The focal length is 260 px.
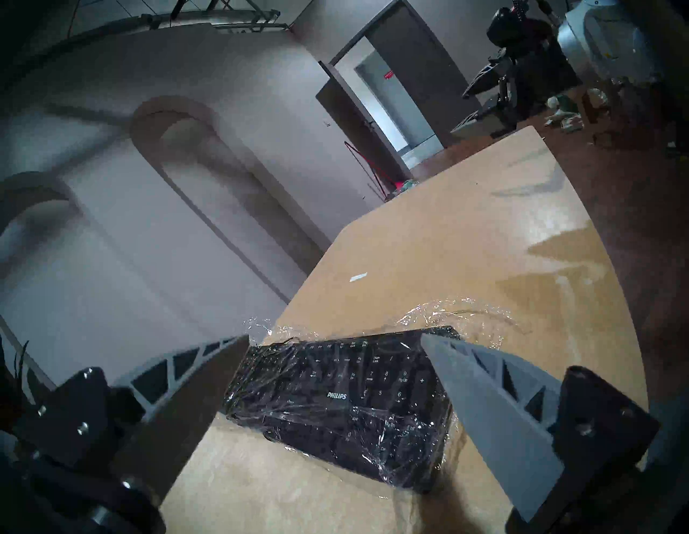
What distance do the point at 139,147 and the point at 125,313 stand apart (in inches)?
47.28

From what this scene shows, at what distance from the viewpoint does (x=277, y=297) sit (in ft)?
6.22

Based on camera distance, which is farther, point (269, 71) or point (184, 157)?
point (269, 71)

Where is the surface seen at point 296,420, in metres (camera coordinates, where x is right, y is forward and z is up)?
(-0.047, 0.270, -0.168)

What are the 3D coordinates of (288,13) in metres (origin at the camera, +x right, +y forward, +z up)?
(-0.776, 3.286, 3.795)

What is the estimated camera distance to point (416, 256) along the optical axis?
0.42 m

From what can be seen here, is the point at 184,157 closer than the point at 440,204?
No

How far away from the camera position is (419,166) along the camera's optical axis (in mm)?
4280

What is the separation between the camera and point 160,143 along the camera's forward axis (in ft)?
5.88

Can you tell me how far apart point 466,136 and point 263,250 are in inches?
79.16

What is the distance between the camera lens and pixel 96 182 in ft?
4.18

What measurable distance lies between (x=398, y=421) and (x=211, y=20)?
4.08 m

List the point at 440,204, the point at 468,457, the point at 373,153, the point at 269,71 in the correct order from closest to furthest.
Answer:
the point at 468,457 → the point at 440,204 → the point at 269,71 → the point at 373,153

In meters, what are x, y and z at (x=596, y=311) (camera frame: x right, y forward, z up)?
(0.193, 0.163, -0.034)

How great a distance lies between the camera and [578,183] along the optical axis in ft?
4.16

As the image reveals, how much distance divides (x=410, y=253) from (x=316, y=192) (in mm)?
2245

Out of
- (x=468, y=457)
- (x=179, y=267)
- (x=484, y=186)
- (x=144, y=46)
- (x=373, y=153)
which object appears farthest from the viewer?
(x=373, y=153)

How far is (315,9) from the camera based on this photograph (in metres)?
3.29

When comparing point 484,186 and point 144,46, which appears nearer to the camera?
point 484,186

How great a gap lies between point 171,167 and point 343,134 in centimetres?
244.5

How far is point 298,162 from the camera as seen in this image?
8.194 feet

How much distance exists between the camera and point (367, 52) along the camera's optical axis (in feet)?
16.17

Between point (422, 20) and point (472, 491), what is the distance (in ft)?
14.42
